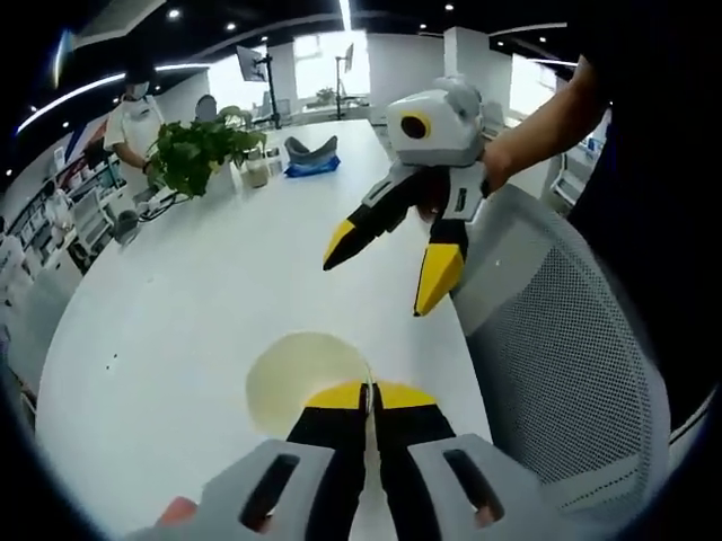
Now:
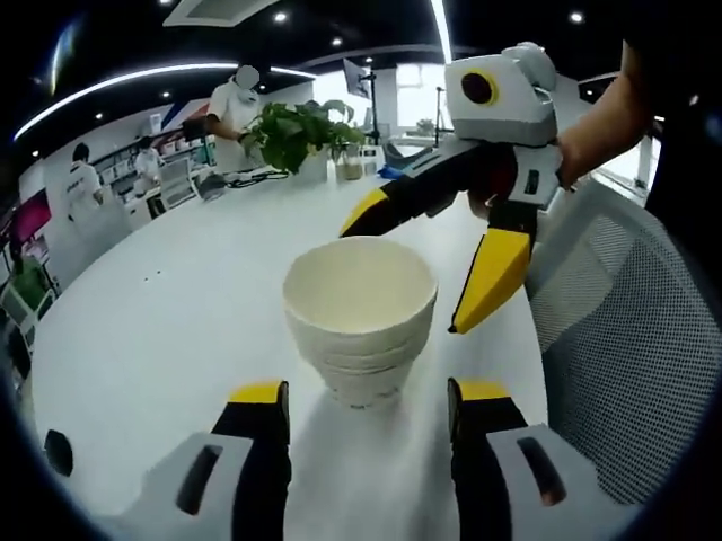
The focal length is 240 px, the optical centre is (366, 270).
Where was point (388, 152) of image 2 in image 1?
[292, 150]
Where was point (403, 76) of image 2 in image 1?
[300, 48]
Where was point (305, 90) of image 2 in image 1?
[200, 81]
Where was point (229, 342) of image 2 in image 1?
[217, 416]
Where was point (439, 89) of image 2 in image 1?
[338, 60]
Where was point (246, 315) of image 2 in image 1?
[217, 386]
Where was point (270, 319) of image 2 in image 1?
[239, 385]
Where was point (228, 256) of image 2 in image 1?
[170, 320]
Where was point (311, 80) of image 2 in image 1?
[206, 69]
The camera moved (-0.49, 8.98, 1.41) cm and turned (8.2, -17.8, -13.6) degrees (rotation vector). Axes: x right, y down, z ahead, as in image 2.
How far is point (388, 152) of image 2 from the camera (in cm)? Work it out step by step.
Match in image 1: (292, 150)
Lens distortion: too large to triangulate
Depth ≈ 72.3 cm
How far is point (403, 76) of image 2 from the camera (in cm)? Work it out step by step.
Match in image 1: (300, 48)
Lens distortion: too large to triangulate
Depth ≈ 408.9 cm
